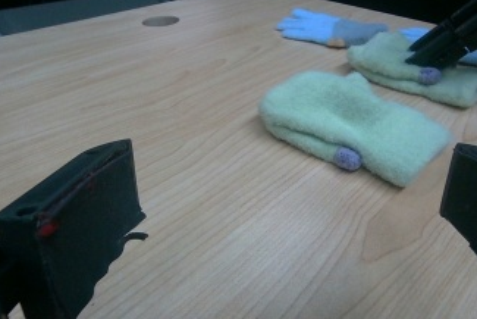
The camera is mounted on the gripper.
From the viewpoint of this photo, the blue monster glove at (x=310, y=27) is 379 mm away.
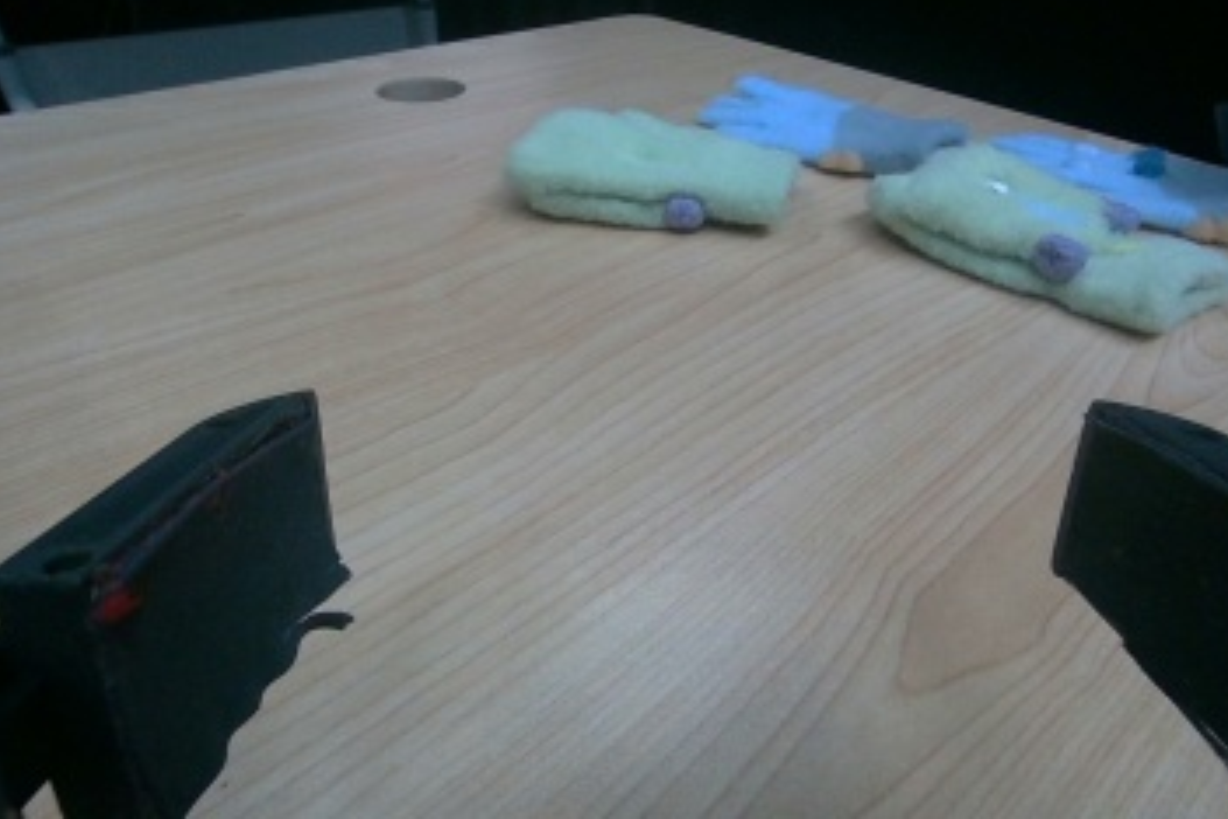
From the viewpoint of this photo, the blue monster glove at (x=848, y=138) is 351 mm away.
